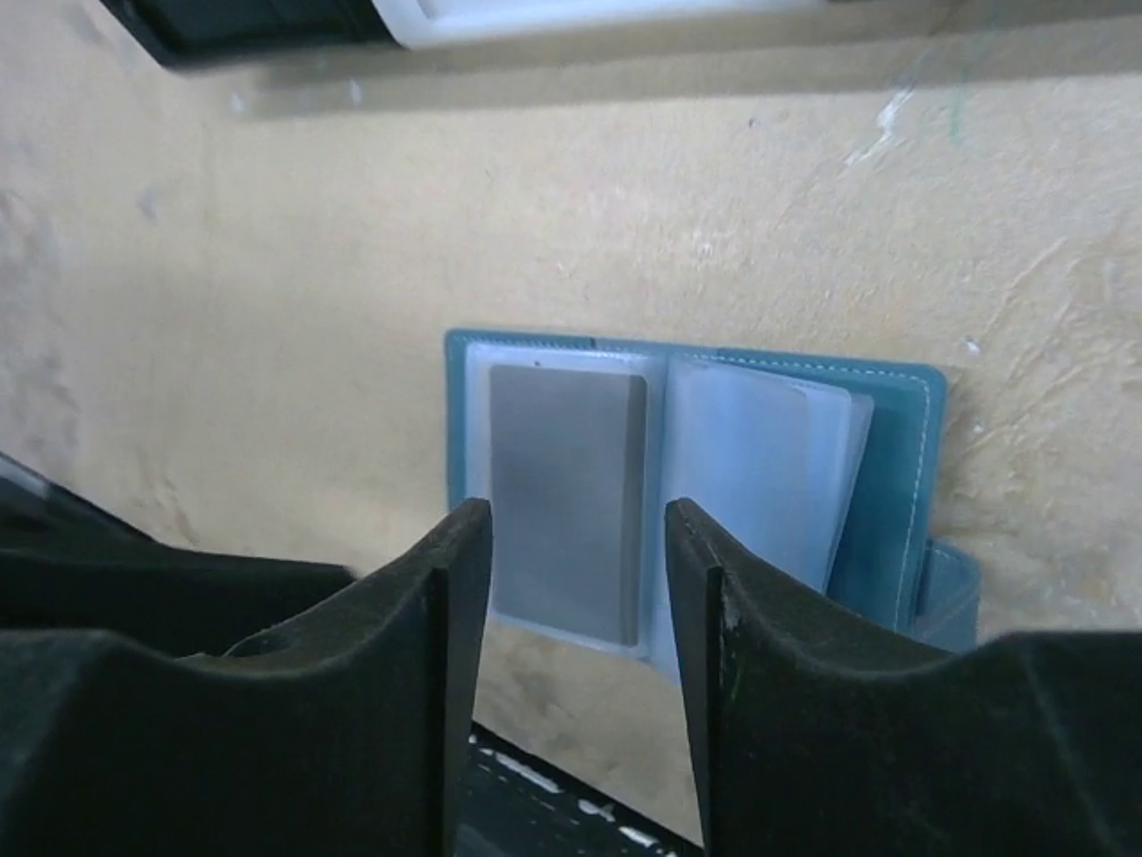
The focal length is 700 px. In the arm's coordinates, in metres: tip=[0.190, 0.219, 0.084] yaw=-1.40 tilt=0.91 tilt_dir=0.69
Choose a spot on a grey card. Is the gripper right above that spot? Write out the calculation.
Grey card: pixel (568, 429)
Where the gripper would land: (686, 472)
Error right in the image ≈ -0.039 m
Error up in the image ≈ 0.010 m
Image right, in the arm's axes = (cos(yaw), sin(yaw)) = (cos(-1.40), sin(-1.40)) = (0.170, -0.985)
Image up, in the arm's axes = (-sin(yaw), cos(yaw)) = (0.985, 0.170)
Move = error right * image right + error up * image up = -0.039 * (0.170, -0.985) + 0.010 * (0.985, 0.170) = (0.003, 0.040) m
New position = tip + move = (0.190, 0.219) + (0.003, 0.040) = (0.193, 0.259) m
Distance to move = sqrt(0.003^2 + 0.040^2) = 0.040 m
Lined up (within 0.02 m)? 0.040 >= 0.02, so no
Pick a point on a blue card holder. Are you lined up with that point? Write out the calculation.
Blue card holder: pixel (905, 581)
Where the gripper would land: (686, 472)
Error right in the image ≈ 0.057 m
Error up in the image ≈ -0.024 m
Image right, in the arm's axes = (cos(yaw), sin(yaw)) = (cos(-1.40), sin(-1.40)) = (0.170, -0.985)
Image up, in the arm's axes = (-sin(yaw), cos(yaw)) = (0.985, 0.170)
Move = error right * image right + error up * image up = 0.057 * (0.170, -0.985) + (-0.024) * (0.985, 0.170) = (-0.014, -0.060) m
New position = tip + move = (0.190, 0.219) + (-0.014, -0.060) = (0.176, 0.159) m
Distance to move = sqrt((-0.014)^2 + (-0.060)^2) = 0.062 m
Lined up (within 0.02 m)? 0.062 >= 0.02, so no
